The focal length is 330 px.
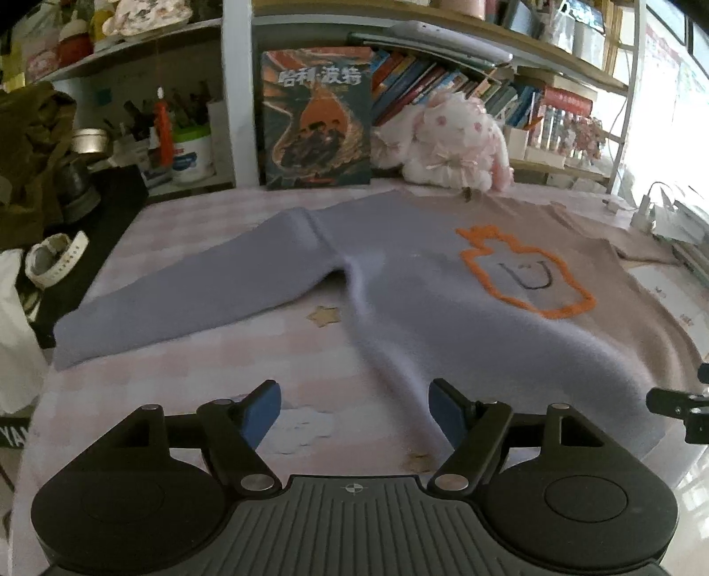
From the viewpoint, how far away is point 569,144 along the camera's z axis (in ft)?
2.024

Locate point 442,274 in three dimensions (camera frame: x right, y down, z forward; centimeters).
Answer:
(8.2, -2.9, 30.6)

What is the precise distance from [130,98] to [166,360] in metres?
0.714

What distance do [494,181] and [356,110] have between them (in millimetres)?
268

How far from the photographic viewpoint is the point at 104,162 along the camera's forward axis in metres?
0.429

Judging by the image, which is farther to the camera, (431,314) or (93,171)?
(93,171)

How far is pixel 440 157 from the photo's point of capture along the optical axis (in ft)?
1.580

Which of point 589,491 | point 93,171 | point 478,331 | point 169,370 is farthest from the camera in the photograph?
point 93,171

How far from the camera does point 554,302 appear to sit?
0.282 meters

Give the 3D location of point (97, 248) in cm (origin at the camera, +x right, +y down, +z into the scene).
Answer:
(-31.7, -6.9, 31.0)

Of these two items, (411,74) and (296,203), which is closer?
(296,203)

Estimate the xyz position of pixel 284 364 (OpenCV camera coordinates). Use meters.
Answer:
(-0.050, 0.042, 0.228)

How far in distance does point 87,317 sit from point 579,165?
40.65 inches

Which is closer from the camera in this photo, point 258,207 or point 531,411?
point 531,411

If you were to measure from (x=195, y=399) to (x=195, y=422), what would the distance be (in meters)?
0.134

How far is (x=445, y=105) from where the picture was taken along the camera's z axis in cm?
44.1

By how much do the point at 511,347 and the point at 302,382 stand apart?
156 mm

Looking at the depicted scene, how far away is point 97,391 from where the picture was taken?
19.0cm

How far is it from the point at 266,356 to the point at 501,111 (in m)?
0.698

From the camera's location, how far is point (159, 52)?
48.2 centimetres

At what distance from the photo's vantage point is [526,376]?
21.0 centimetres

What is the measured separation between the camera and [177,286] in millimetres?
291

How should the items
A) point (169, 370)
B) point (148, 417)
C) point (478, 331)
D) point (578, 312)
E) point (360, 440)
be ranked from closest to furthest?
point (148, 417) → point (360, 440) → point (169, 370) → point (478, 331) → point (578, 312)
